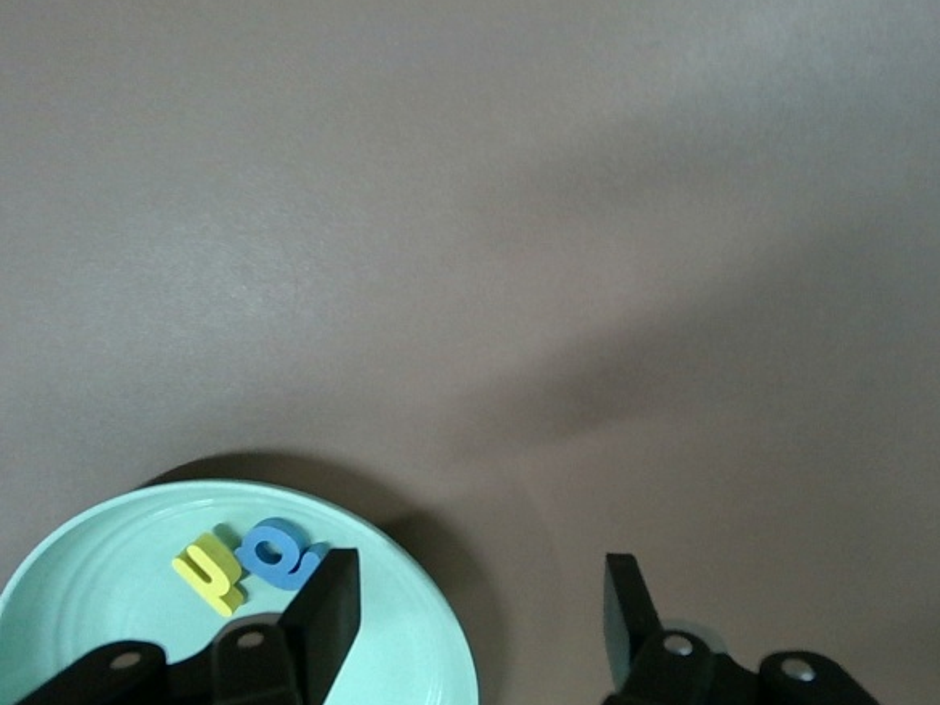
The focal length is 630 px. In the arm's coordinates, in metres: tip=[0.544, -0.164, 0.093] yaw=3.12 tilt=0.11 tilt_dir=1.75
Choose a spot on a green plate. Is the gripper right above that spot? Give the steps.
Green plate: at (97, 551)
Going straight down, the gripper lands at: (490, 464)
Error right in the picture ≈ -0.163 m
Error up in the picture ≈ -0.032 m
Picture right, in the arm's axes = (cos(yaw), sin(yaw)) = (cos(3.12), sin(3.12)) = (-1.000, 0.022)
Picture up, in the arm's axes = (-sin(yaw), cos(yaw)) = (-0.022, -1.000)
Move = error right * picture right + error up * picture up = -0.163 * (-1.000, 0.022) + (-0.032) * (-0.022, -1.000) = (0.164, 0.028) m
New position = tip + move = (0.544, -0.164) + (0.164, 0.028) = (0.708, -0.136) m
Distance to move = sqrt(0.164^2 + 0.028^2) = 0.166 m
Lined up (within 0.02 m)? 0.166 >= 0.02, so no
